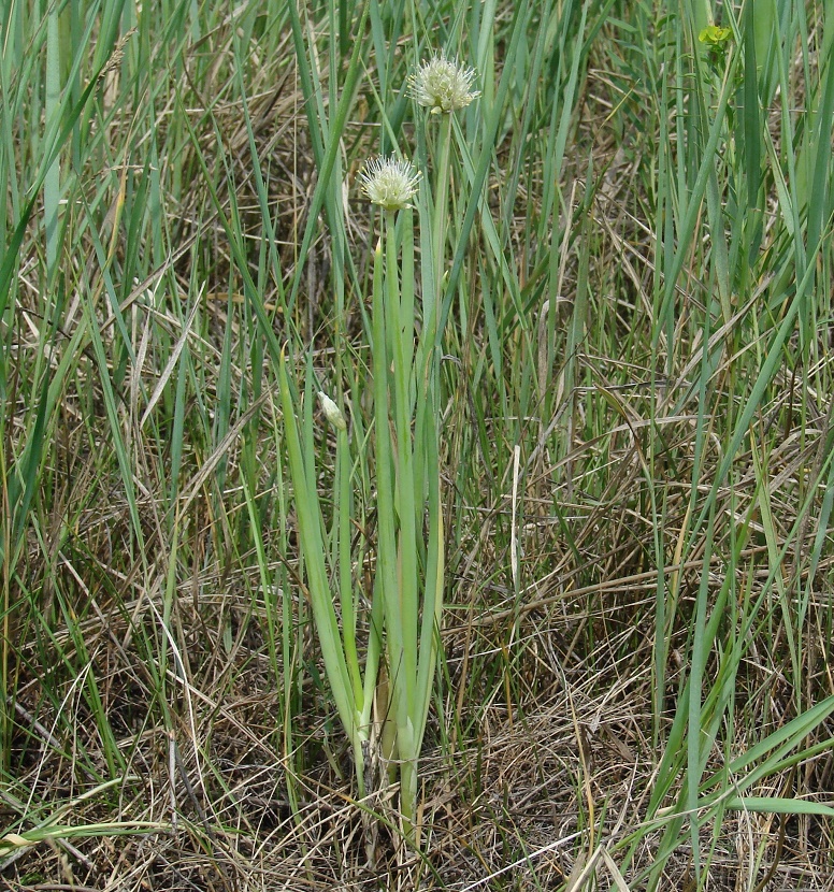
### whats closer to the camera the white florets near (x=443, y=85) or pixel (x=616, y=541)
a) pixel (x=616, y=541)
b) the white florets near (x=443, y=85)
b

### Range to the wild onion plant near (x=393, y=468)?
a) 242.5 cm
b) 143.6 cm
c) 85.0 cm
c

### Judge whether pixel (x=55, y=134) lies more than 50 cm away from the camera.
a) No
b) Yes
b

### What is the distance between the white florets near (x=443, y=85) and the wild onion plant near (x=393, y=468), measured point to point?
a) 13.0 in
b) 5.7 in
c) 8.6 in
c

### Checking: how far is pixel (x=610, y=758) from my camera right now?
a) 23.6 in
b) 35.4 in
b

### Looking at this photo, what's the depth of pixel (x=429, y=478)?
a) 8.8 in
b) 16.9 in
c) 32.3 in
c

